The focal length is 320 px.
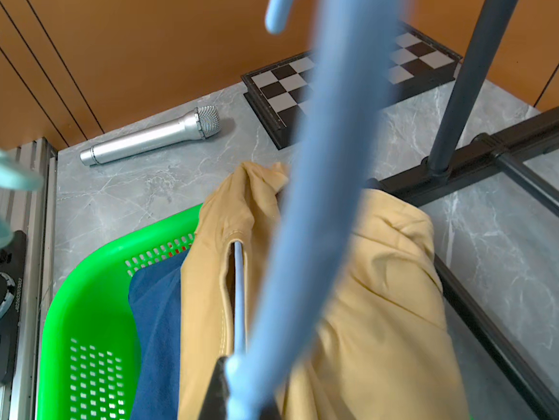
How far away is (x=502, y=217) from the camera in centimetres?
40.6

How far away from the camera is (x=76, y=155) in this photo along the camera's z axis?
52.6 cm

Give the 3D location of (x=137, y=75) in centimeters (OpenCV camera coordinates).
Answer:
(-26.5, -23.4, 56.3)

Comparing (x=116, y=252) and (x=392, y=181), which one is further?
(x=392, y=181)

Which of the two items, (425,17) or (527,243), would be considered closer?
(527,243)

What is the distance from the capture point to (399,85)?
1.663 ft

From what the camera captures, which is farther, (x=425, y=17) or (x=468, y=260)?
(x=425, y=17)

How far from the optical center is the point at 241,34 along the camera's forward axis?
59.7cm

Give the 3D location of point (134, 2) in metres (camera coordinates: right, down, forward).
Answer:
(-0.236, -0.313, 0.481)

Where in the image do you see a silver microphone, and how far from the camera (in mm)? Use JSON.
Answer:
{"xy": [152, 133], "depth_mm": 493}

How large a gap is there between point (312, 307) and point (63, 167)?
60.0 cm

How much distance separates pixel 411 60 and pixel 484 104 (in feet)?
0.400

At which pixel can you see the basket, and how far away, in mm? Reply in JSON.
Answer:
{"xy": [87, 357], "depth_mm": 273}

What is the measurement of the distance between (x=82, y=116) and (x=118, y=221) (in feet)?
0.870

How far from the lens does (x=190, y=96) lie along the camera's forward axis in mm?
636

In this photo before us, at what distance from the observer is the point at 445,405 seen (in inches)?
8.18

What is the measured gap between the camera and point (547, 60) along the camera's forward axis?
0.480m

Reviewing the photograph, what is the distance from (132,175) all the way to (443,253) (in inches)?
17.12

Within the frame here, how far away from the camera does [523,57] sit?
0.505m
